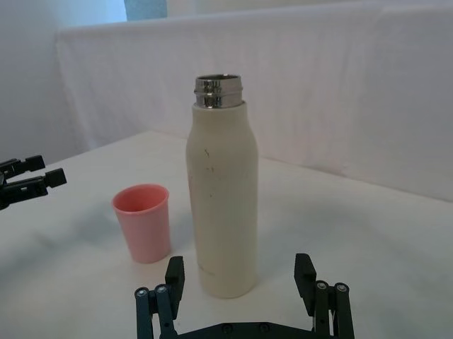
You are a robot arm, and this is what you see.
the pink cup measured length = 10 centimetres.
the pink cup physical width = 6 centimetres.
